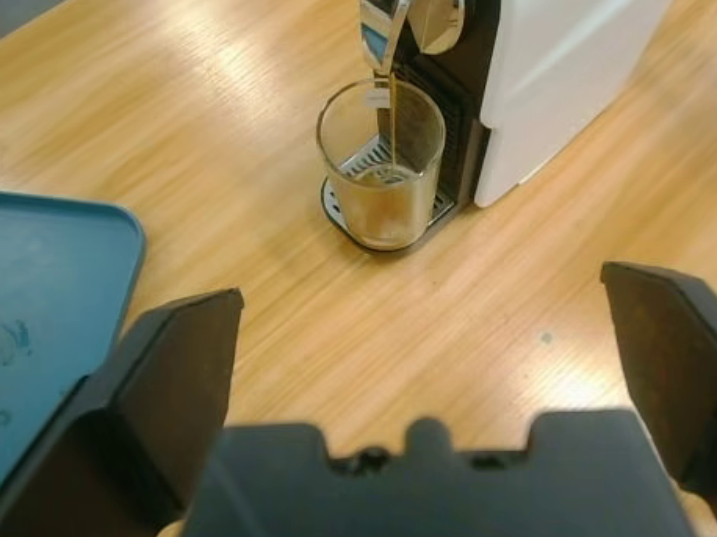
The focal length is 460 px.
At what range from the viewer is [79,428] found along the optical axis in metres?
0.07

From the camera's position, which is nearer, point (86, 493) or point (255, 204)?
point (86, 493)

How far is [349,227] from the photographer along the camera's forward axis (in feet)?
1.10

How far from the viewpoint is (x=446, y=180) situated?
1.108ft

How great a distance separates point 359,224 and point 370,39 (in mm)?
114

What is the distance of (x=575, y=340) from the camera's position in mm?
320

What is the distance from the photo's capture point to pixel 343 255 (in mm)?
362

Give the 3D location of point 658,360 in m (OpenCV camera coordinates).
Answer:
(0.060, 0.018, 0.086)

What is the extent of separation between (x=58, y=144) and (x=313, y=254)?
0.23 metres

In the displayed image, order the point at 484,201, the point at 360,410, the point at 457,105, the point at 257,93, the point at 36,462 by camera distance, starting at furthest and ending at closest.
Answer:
1. the point at 257,93
2. the point at 484,201
3. the point at 360,410
4. the point at 457,105
5. the point at 36,462

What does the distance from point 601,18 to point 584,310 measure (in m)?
0.19

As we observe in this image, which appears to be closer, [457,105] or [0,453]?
[457,105]

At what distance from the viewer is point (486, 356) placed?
1.054ft

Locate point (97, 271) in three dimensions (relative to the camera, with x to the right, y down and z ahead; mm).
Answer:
(-190, 4, 368)

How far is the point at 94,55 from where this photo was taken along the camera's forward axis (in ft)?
1.49

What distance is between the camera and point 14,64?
45.6 centimetres

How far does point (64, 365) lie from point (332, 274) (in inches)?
7.63

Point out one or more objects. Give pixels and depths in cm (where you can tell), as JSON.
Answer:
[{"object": "clear glass", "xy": [381, 165]}, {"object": "blue lid", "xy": [5, 349], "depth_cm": 34.9}]
